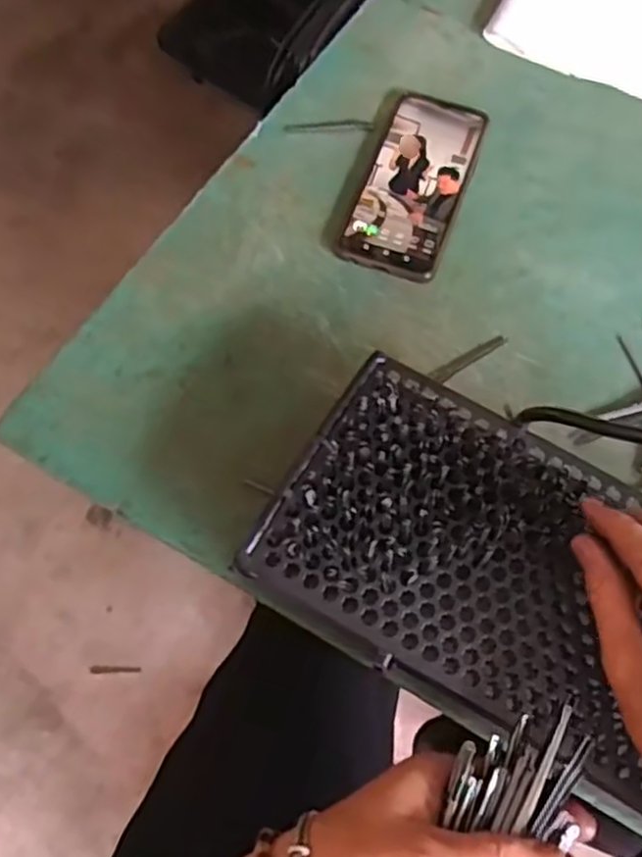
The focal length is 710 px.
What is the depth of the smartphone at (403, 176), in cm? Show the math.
Edge pixels: (446, 101), (380, 270)
Actual size parallel to the image plane ≈ 13.7 cm
Apparent size = √((446 − 380)² + (270 − 101)²) = 181 px
Depth = focal length × actual size / apparent size = 710 × 13.7 / 181 = 53.7 cm
